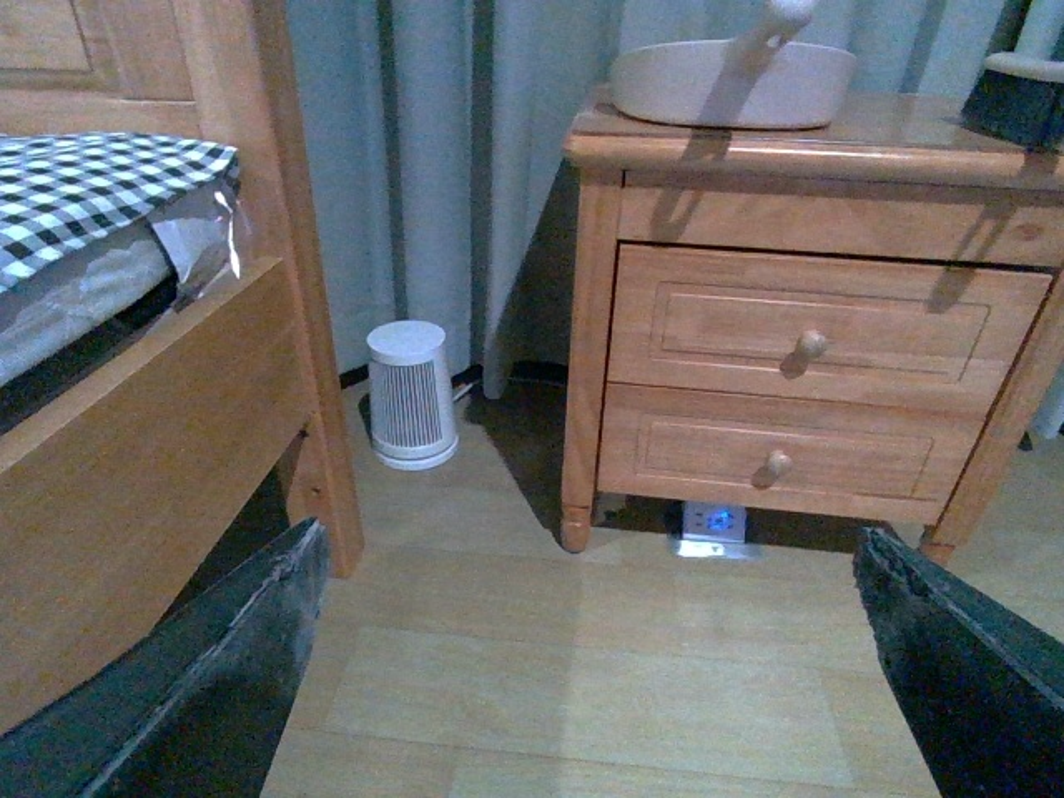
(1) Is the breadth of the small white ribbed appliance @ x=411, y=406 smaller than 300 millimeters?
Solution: Yes.
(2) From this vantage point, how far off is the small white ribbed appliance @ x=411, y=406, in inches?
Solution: About 36.9 inches.
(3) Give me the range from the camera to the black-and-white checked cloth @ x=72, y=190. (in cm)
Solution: I'd say 38.8 centimeters.
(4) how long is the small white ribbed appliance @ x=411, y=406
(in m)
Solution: My estimate is 0.219 meters.
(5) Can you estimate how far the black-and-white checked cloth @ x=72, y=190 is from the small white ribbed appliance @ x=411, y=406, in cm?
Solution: The distance is about 57.4 centimeters.
